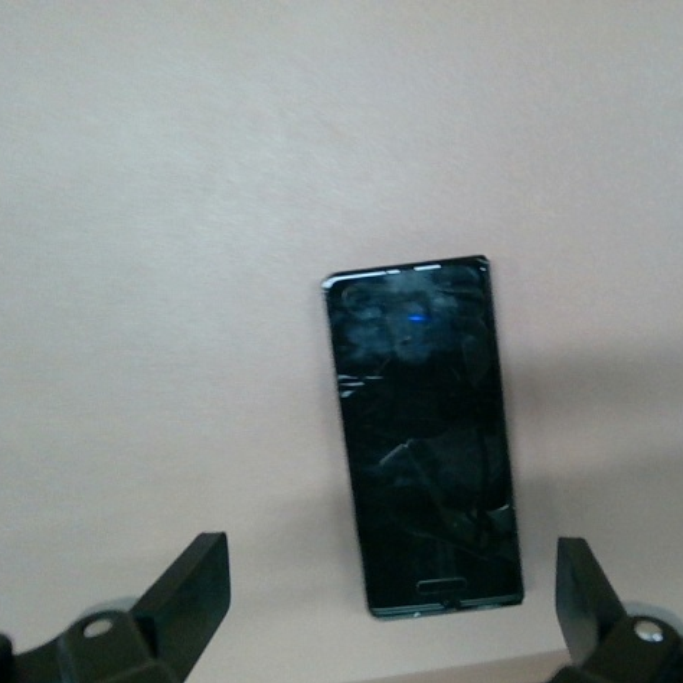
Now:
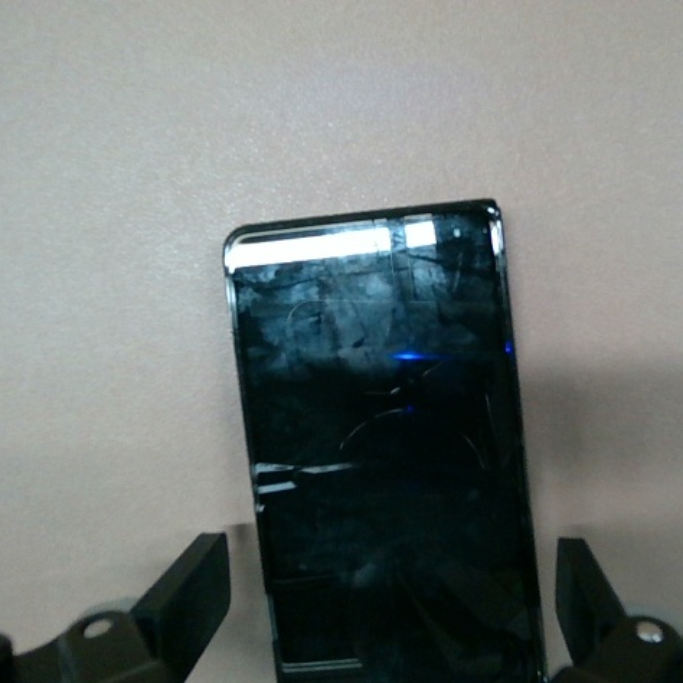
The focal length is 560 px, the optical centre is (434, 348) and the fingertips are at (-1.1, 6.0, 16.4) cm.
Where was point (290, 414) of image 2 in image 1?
[364, 385]
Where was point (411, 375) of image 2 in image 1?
[436, 360]
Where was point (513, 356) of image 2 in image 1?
[499, 350]
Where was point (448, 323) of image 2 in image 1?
[457, 330]
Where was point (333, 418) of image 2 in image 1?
[390, 388]
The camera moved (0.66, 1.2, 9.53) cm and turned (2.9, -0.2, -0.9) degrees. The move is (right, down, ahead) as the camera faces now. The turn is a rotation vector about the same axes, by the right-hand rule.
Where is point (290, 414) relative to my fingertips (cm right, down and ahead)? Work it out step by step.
Same point in image 1: (364, 385)
Lens distortion: small
With the camera's turn undone = (364, 385) rotated by (-2.9, 0.2, 0.9) degrees = (365, 412)
Disparity in x = 365 - 290 = 75 px
Pixels from centre = 365 - 434 = -69 px
Depth = (focal length * move right - pixels from centre * move ahead) / disparity = (560 * 0.66 - (-69) * 9.53) / 75 = (369.6 - (-657.57)) / 75 = 1027.17 / 75 = 13.7 cm
Right of the camera = (x - centre x) * depth / focal length = (290 - 434) * 13.7 / 560 = -3.5 cm
Down from the camera = (y - centre y) * depth / focal length = (414 - 348) * 13.7 / 560 = 1.6 cm
From the fingertips = (right, down, depth) - fingertips = (-3.5, 1.6, 13.7) - (-1.1, 6.0, 16.4) = (-2.4, -4.4, -2.7) cm
Between the fingers? no
